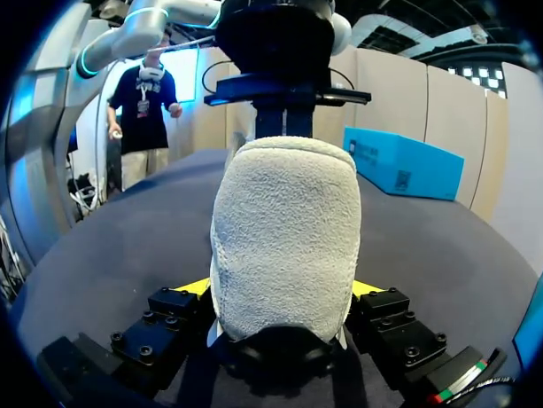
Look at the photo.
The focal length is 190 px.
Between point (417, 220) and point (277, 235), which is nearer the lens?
point (277, 235)

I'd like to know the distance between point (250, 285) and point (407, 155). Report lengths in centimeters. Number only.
43.5

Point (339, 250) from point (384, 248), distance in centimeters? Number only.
17.4

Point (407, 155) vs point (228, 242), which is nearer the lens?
point (228, 242)

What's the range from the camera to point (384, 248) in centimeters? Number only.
19.5

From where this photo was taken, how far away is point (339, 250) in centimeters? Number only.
6.8

